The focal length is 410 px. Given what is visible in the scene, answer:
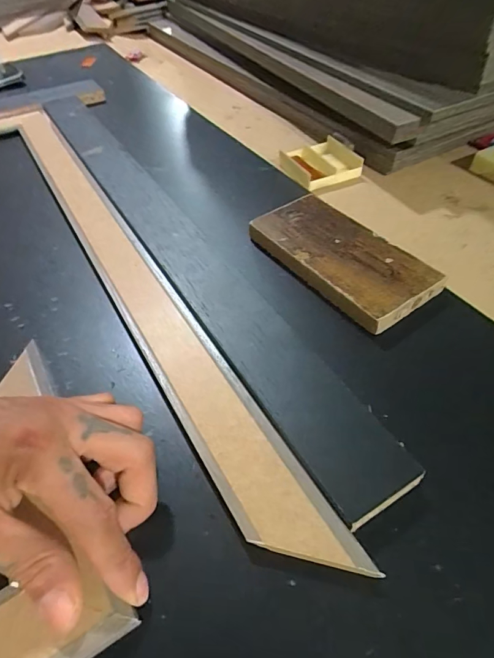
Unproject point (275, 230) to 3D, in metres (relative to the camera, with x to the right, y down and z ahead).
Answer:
(0.025, -0.085, 0.353)

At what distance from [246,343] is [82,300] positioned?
148 mm

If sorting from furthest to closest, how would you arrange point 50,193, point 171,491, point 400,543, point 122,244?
point 50,193 > point 122,244 > point 171,491 > point 400,543

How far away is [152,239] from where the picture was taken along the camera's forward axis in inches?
13.99

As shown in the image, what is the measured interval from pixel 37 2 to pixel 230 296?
993mm

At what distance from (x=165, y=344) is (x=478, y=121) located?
404 millimetres

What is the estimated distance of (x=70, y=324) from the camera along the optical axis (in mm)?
313

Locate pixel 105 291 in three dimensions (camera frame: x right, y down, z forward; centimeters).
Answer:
(-11.3, -3.0, 32.5)

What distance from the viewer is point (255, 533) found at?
0.657ft

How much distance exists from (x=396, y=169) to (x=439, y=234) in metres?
0.119

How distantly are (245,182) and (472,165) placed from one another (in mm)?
240

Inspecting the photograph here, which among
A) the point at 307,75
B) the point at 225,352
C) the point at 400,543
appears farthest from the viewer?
the point at 307,75

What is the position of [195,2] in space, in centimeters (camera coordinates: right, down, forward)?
(-8.6, -54.4, 67.7)

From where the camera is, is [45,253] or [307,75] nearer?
[45,253]

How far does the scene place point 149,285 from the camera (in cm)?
32.3

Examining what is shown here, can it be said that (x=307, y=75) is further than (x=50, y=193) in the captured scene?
Yes

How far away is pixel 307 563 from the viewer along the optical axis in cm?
20.0

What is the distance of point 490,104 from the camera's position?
1.330ft

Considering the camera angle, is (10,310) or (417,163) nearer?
(10,310)

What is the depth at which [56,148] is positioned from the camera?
490 mm

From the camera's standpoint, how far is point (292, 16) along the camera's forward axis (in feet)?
1.804

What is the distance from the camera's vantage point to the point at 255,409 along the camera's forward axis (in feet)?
0.808

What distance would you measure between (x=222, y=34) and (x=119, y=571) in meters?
0.706
